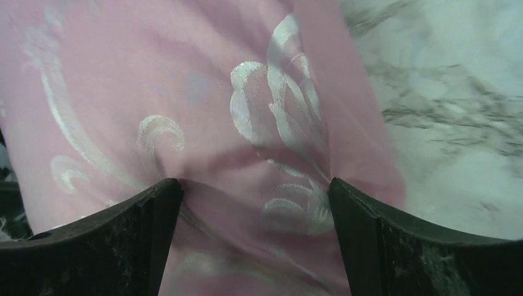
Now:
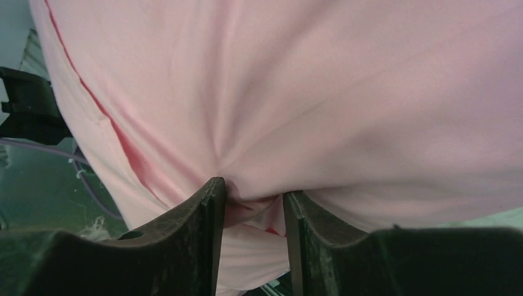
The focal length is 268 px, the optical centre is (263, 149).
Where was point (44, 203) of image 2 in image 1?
out of view
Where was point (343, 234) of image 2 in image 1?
on the gripper
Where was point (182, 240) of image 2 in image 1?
on the gripper
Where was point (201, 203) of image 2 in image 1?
on the gripper
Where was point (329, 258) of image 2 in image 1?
on the gripper
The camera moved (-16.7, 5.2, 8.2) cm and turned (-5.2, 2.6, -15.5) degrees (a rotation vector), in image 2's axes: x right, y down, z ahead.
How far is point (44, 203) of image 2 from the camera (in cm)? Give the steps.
In image 1: out of view, so can't triangulate
Depth ≈ 55.0 cm
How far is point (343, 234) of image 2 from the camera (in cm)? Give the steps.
In image 1: it moves with the camera, so can't triangulate
Depth ≈ 7.2 cm
